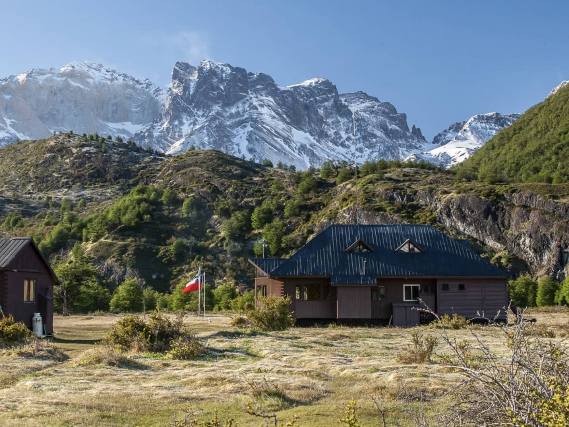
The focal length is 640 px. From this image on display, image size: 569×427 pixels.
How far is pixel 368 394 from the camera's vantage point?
13.4 metres

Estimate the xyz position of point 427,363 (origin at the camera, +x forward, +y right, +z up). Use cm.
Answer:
(1768, 385, -407)

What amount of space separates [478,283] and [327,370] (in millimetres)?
26224

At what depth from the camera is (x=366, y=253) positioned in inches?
1627

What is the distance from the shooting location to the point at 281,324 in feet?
106

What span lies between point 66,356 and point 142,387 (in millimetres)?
7395

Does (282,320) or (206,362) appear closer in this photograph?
(206,362)

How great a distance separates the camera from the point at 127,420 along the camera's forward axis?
434 inches

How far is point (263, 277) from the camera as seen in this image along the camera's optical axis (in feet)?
148

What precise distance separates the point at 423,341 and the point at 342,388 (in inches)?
282

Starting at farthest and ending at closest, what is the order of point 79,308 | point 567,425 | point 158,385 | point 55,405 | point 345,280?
1. point 79,308
2. point 345,280
3. point 158,385
4. point 55,405
5. point 567,425

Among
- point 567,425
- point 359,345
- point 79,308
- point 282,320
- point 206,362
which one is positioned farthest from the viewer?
point 79,308

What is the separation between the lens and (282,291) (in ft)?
131

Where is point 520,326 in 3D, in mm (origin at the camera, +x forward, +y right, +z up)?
(7323, 2627, -1255)

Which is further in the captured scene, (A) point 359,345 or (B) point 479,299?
(B) point 479,299

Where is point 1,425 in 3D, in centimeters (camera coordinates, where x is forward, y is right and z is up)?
(1022, -459, -343)

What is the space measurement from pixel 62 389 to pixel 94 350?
5588mm

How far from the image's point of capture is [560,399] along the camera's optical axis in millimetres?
5843

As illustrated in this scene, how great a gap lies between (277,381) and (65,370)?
19.1ft

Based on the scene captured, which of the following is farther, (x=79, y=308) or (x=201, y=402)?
(x=79, y=308)

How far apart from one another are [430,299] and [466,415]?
34.1 m

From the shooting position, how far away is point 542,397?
19.9 ft

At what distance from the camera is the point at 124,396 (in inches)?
512
